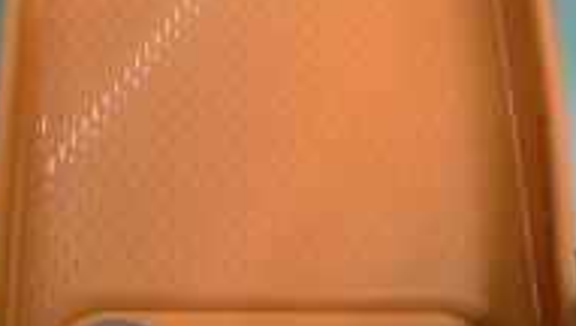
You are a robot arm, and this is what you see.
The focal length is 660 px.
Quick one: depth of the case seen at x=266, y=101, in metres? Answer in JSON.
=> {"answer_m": 0.088}
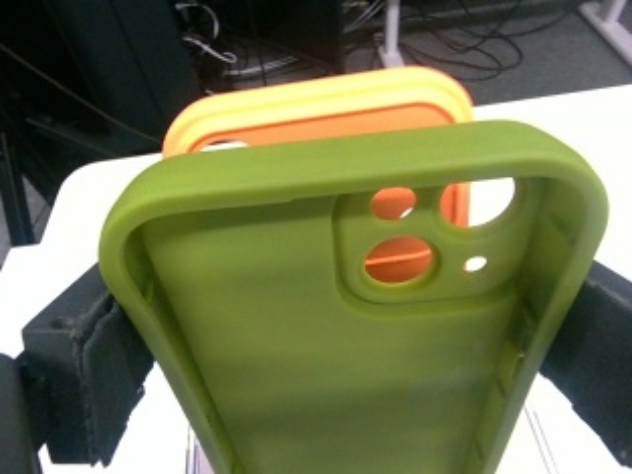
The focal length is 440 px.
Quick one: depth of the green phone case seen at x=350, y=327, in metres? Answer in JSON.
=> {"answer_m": 0.081}
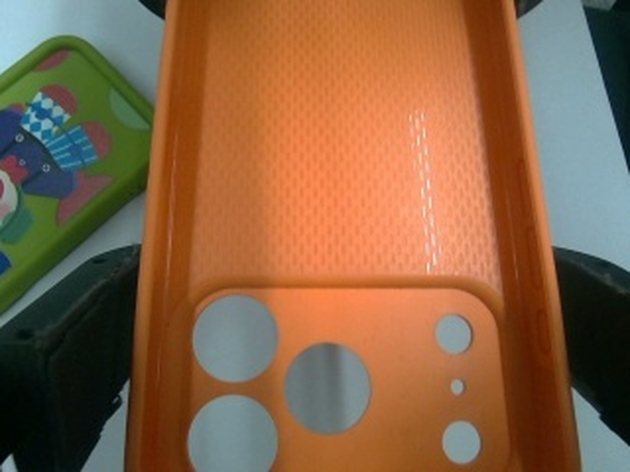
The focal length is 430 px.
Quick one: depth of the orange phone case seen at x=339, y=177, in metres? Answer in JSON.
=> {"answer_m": 0.097}
